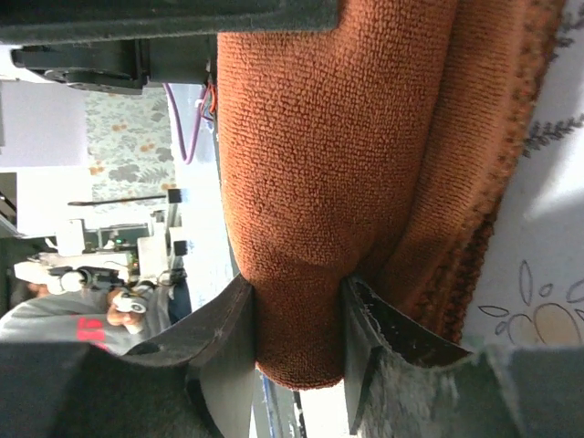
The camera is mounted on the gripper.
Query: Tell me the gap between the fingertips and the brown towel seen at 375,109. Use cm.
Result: 7.5 centimeters
